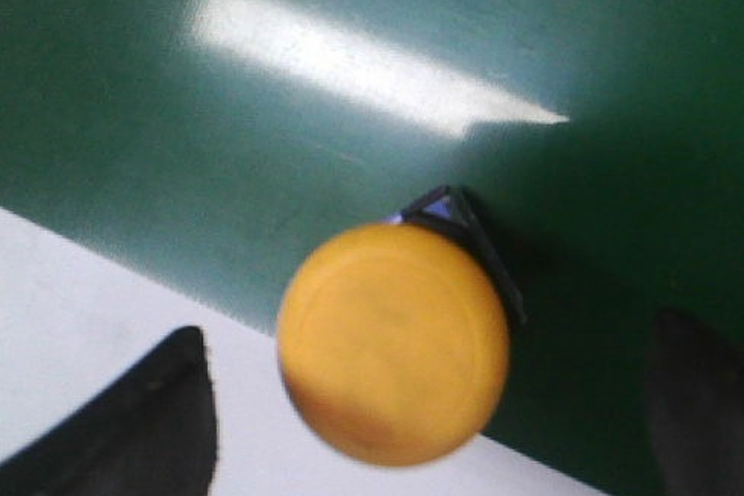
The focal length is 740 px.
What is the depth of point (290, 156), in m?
0.197
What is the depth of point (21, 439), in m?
0.287
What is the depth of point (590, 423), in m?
0.187
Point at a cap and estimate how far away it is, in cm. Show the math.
Pixel: (393, 339)
Edges: (352, 229), (456, 449)
Size in pixels = √((456 - 352)² + (449 - 229)²) = 243 px
True size ≈ 3.5 cm
Distance = focal length · true size / size in pixels = 740 · 3.5 / 243 = 10.7 cm
